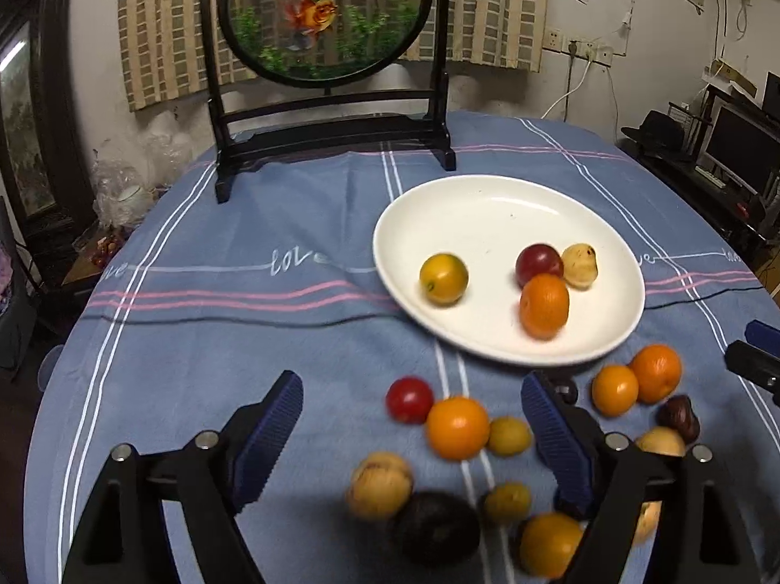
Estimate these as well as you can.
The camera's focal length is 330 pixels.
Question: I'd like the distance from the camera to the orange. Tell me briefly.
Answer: It's about 16.8 cm away.

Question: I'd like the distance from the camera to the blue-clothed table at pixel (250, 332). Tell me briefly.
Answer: It's about 24.2 cm away.

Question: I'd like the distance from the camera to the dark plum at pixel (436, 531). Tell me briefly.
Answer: It's about 13.1 cm away.

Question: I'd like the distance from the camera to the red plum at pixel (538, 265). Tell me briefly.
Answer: It's about 25.7 cm away.

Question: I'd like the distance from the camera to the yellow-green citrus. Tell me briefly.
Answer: It's about 24.4 cm away.

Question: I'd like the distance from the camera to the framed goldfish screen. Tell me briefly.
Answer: It's about 33.1 cm away.

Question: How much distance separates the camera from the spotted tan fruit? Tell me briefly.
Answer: 26.4 cm from the camera.

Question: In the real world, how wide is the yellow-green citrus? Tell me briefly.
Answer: It measures about 3.7 cm.

